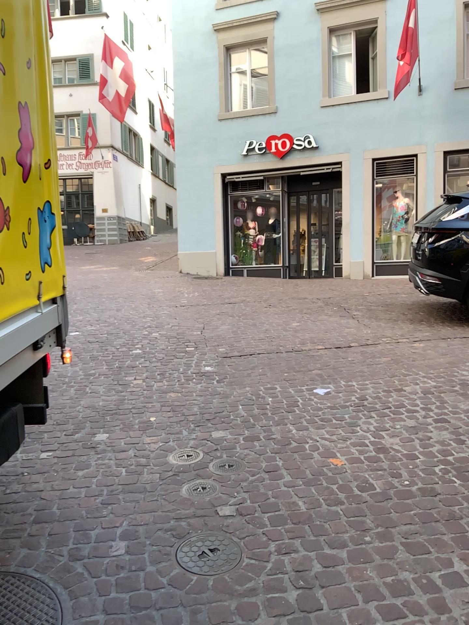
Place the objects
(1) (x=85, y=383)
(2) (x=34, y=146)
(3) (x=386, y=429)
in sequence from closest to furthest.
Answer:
1. (2) (x=34, y=146)
2. (3) (x=386, y=429)
3. (1) (x=85, y=383)

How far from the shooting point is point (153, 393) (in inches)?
165

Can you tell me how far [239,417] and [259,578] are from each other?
5.54 feet

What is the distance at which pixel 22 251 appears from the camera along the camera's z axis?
2131 millimetres

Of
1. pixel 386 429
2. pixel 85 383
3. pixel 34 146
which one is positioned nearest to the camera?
pixel 34 146

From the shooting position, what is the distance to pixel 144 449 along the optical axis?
316cm

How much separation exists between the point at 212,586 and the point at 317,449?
130 cm

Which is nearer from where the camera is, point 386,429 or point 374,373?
point 386,429

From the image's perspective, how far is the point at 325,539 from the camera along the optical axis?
2.23 m

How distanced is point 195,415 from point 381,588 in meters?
1.99

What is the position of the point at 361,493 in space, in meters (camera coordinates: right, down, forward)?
(0.63, 0.91, 2.60)

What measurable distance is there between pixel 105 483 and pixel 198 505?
1.79ft

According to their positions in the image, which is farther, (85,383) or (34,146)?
(85,383)

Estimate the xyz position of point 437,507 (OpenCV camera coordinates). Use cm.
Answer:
(95, 93, 247)

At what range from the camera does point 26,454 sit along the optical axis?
3092 mm

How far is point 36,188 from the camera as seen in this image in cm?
229

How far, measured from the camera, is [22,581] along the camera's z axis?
2.01 metres

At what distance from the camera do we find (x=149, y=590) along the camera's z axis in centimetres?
194

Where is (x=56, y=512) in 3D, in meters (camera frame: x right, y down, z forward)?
(-0.85, 0.96, 2.47)

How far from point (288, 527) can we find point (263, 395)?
180cm

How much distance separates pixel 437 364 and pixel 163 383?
244 cm

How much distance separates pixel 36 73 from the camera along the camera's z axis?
2.32 meters
